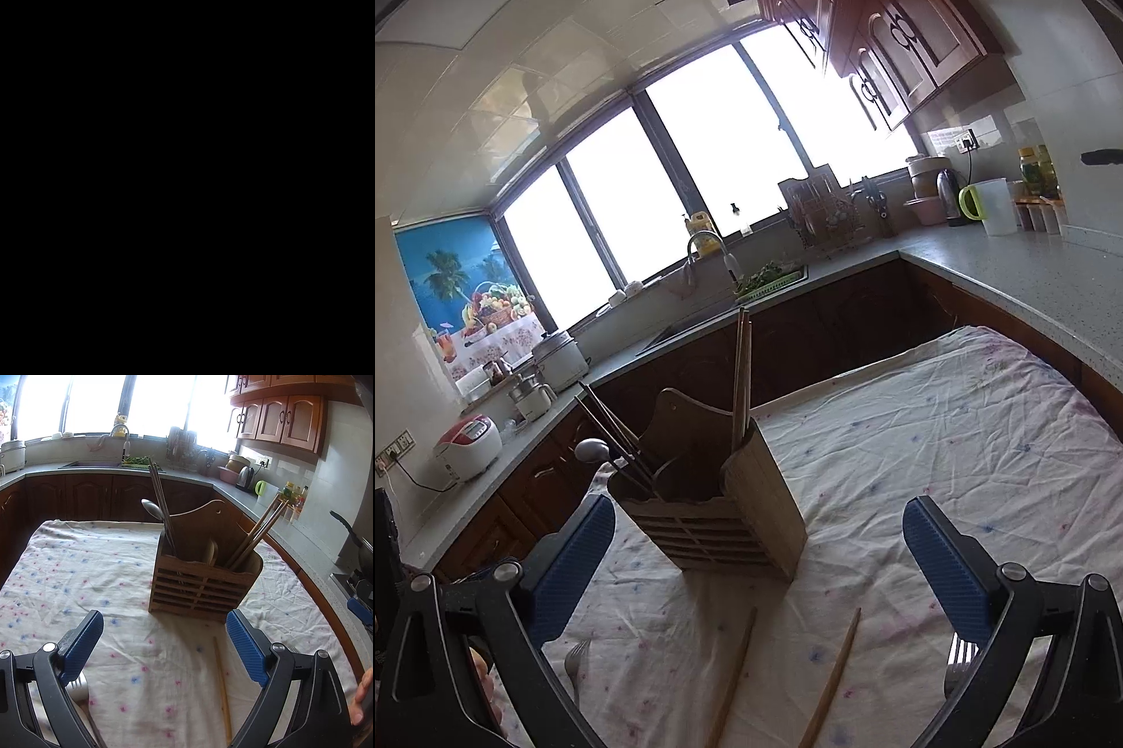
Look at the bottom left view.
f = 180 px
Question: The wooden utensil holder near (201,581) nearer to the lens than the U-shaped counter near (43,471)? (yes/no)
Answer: Yes

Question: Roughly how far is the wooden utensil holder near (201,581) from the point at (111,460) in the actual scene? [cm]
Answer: 164.8 cm

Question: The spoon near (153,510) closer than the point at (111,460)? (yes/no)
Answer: Yes

